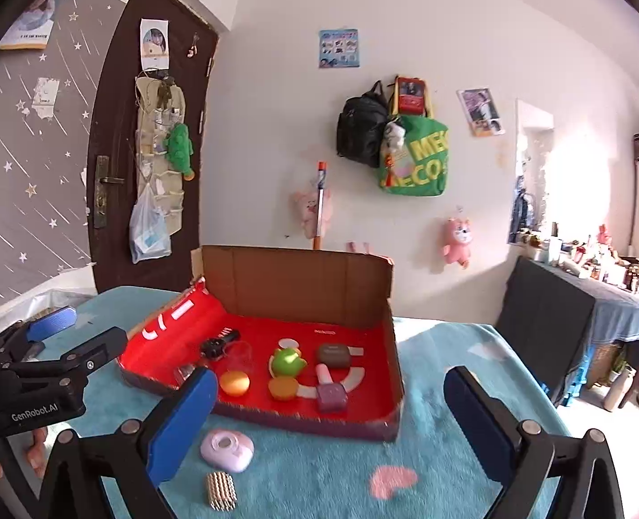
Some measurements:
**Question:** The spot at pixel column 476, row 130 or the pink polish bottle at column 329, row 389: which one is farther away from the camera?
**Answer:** the spot at pixel column 476, row 130

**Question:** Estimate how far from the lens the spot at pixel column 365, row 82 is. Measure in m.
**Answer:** 1.199 metres

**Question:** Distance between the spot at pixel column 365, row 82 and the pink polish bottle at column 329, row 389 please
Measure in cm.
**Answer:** 141.8 centimetres

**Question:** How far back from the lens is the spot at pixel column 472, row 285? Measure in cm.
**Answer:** 136.2 centimetres

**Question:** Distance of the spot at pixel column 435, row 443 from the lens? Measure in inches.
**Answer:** 9.1 inches

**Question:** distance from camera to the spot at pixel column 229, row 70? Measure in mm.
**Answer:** 1259 millimetres

